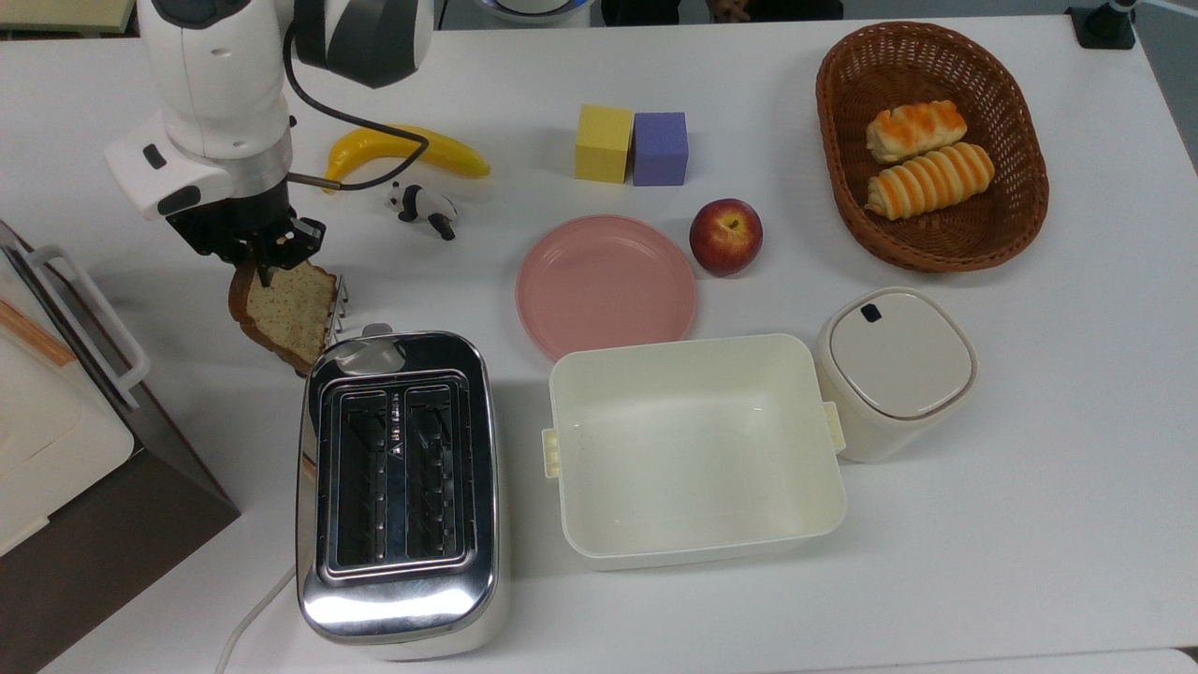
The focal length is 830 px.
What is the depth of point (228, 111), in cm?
56.2
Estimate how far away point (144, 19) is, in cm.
51.5
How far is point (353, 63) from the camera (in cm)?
61.4
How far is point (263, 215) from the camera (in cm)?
68.6
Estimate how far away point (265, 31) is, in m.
0.54
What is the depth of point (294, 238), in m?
0.75
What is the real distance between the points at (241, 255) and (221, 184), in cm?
17.8
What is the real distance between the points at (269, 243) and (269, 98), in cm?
20.4
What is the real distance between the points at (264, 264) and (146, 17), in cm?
29.7
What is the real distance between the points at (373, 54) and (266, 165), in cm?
11.7
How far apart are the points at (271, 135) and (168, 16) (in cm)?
11.7
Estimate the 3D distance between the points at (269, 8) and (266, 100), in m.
0.07
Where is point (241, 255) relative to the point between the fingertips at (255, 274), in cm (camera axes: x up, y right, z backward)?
1.6, 0.0, 3.4
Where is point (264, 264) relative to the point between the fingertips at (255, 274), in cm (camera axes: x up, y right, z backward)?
0.7, 2.5, 4.1
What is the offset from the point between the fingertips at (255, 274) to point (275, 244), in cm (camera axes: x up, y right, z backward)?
2.5, 3.3, 3.5
